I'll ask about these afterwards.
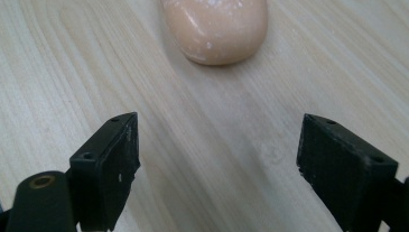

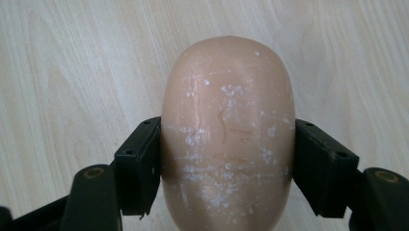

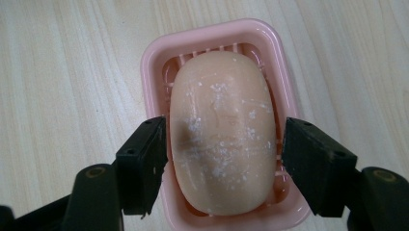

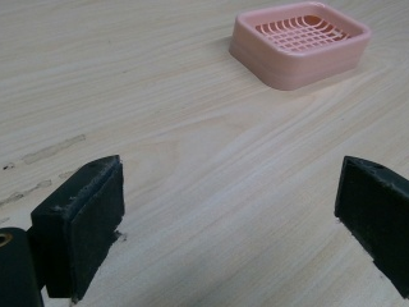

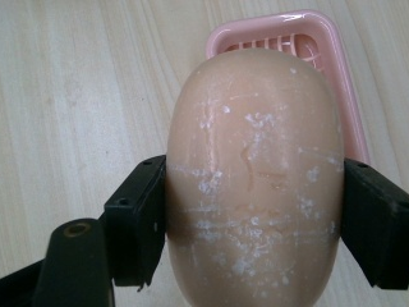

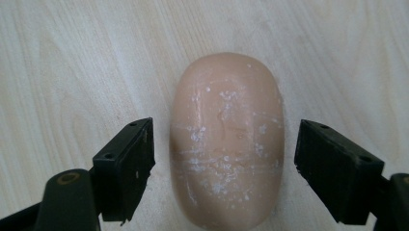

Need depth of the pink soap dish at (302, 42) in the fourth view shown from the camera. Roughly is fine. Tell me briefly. Approximately 0.27 meters.
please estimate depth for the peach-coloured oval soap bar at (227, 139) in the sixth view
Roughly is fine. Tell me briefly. Depth: 0.10 meters.
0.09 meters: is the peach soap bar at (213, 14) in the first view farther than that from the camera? Yes
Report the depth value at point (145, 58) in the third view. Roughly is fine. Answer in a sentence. Its depth is about 0.12 meters.
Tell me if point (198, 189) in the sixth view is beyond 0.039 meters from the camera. Yes
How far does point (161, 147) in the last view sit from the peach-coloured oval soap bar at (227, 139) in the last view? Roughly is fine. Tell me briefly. Around 0.05 meters, point to point.
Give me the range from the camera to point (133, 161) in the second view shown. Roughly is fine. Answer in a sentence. I'd say 0.07 meters.
